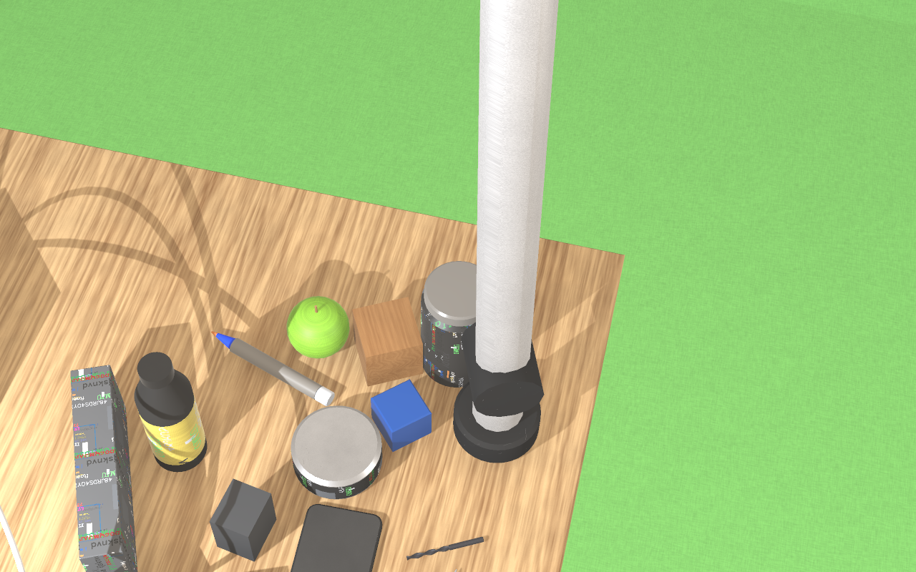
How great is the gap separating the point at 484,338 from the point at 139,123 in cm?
147.2

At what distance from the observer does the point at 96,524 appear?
117.7cm

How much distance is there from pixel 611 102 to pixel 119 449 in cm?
149.2

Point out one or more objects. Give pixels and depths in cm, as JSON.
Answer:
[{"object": "marker", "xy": [277, 369], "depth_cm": 134.6}, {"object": "block", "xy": [243, 520], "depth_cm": 121.2}]

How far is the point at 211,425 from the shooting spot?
4.353 feet

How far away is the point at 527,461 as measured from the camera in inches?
51.73

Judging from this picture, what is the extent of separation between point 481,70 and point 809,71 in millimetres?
1821

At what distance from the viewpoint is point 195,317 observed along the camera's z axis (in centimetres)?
139.4

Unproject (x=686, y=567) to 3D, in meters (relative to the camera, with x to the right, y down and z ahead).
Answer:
(0.338, 0.416, 2.026)

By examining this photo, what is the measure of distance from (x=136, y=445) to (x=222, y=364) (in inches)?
4.59

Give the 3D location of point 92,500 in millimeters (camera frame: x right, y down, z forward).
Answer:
(-317, 186, 1189)

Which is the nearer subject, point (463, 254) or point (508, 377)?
point (508, 377)

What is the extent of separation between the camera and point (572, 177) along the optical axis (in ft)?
7.952

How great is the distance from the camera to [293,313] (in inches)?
52.87

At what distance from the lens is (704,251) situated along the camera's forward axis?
2343 mm

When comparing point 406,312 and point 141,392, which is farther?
point 406,312

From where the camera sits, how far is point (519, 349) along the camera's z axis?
1171mm

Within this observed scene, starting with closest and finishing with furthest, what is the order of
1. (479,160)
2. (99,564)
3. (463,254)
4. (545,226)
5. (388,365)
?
(479,160) < (99,564) < (388,365) < (463,254) < (545,226)
